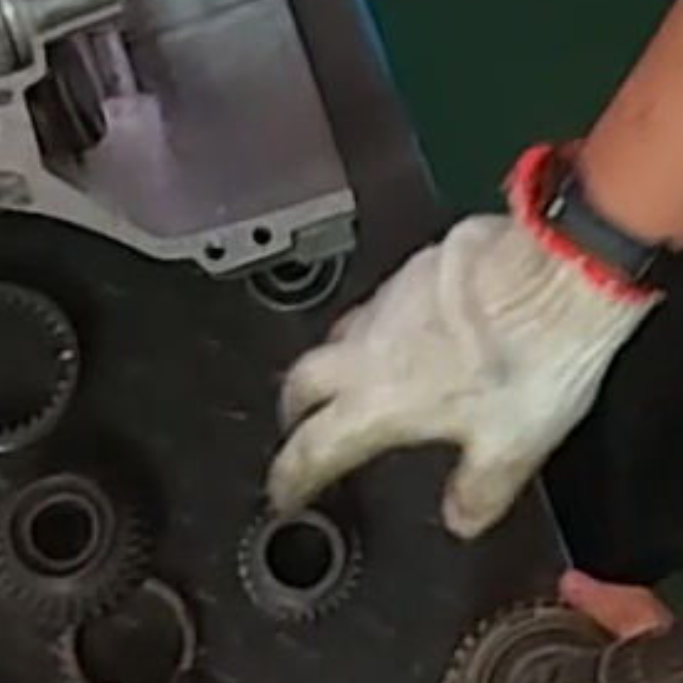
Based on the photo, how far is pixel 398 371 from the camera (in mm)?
564

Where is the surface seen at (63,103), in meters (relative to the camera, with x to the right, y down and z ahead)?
(-0.127, -0.109, 0.656)

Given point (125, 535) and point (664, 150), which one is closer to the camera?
point (664, 150)

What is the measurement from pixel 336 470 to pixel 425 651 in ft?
0.444

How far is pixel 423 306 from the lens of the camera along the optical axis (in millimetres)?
569

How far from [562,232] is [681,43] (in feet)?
0.261

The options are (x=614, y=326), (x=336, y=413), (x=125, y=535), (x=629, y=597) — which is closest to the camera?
(x=629, y=597)

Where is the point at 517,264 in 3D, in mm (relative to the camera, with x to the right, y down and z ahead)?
(66, -29, 542)

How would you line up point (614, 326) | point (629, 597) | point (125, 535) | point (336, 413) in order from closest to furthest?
point (629, 597), point (614, 326), point (336, 413), point (125, 535)

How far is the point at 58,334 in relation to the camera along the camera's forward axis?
0.692 metres

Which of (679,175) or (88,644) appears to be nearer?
(679,175)

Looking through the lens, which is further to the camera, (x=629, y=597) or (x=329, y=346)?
(x=329, y=346)

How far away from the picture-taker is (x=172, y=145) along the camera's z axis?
735mm

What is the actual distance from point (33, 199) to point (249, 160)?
14.3 cm

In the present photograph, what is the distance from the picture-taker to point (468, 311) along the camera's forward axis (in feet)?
1.796

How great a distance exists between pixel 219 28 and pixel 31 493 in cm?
25.8

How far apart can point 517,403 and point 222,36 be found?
0.294 metres

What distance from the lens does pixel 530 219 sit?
522 millimetres

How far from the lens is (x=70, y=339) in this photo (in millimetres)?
691

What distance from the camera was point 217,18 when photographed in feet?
2.446

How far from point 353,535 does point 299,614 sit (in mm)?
45

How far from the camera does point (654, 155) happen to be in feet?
1.617

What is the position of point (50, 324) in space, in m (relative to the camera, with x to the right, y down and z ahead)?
(-0.140, -0.008, 0.693)
